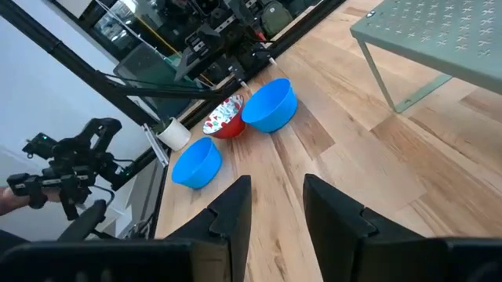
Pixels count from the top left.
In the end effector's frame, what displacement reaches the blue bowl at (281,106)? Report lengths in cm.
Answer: right 3.8, then down 4.6, then forward 35.8
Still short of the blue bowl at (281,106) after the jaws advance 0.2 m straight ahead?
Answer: Yes
